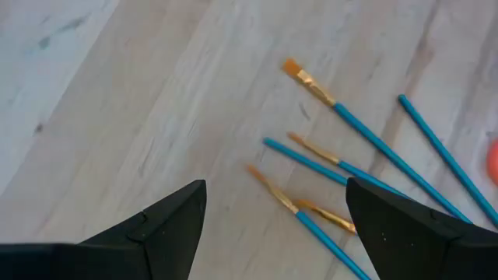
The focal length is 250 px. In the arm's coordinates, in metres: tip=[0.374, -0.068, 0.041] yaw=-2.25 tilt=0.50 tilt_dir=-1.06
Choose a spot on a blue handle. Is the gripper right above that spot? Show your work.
Blue handle: pixel (339, 108)
Where the gripper would land: (253, 182)
Gap right in the picture: about 0.056 m
Gap up in the picture: about 0.047 m
Picture right, in the arm's axes = (cos(yaw), sin(yaw)) = (cos(-2.25), sin(-2.25)) = (-0.628, -0.778)
Picture up, in the arm's axes = (-sin(yaw), cos(yaw)) = (0.778, -0.628)
Move = gap right * picture right + gap up * picture up = 0.056 * (-0.628, -0.778) + 0.047 * (0.778, -0.628) = (0.001, -0.073) m
Goal = tip + move = (0.374, -0.068) + (0.001, -0.073) = (0.375, -0.141) m
Distance to move = sqrt(0.001^2 + (-0.073)^2) = 0.073 m
Lined up (within 0.02 m)? 0.073 >= 0.02, so no
